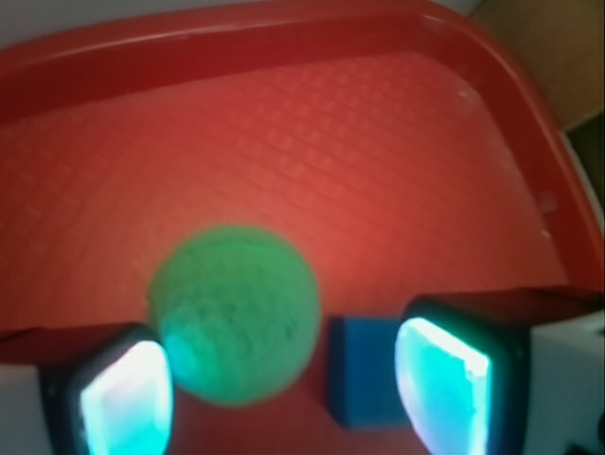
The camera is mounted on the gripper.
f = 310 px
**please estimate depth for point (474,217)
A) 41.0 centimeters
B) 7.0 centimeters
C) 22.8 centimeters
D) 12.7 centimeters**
D) 12.7 centimeters

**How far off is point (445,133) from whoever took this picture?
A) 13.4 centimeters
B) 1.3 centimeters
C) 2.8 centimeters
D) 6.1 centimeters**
A) 13.4 centimeters

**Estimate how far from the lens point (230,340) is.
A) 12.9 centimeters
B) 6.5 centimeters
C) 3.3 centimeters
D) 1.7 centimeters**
B) 6.5 centimeters

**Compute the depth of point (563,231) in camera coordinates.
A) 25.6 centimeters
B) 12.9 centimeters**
B) 12.9 centimeters

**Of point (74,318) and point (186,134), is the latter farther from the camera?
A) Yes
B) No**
A) Yes

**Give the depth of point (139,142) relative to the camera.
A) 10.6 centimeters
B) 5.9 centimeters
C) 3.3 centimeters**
A) 10.6 centimeters

